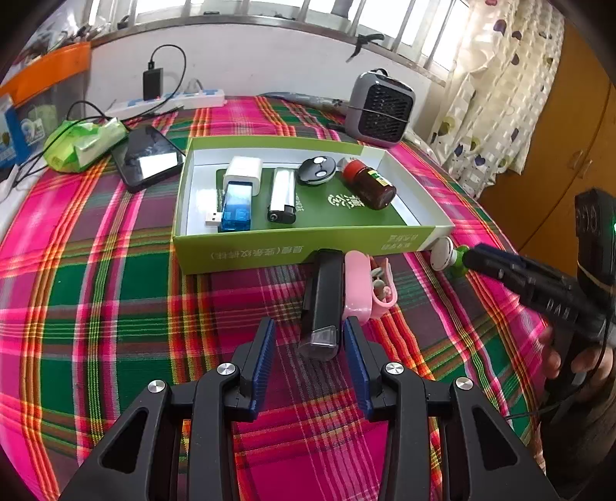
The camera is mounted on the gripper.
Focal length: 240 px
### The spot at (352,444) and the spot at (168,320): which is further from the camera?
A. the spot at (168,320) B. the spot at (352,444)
A

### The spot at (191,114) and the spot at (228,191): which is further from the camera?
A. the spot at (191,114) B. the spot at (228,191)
A

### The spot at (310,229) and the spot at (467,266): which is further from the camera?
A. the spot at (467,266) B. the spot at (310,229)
A

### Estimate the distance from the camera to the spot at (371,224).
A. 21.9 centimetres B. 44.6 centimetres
A

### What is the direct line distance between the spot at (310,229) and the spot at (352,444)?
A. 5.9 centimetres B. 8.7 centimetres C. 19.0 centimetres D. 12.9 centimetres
D

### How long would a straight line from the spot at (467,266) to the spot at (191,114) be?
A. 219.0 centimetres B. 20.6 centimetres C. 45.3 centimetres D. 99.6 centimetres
C

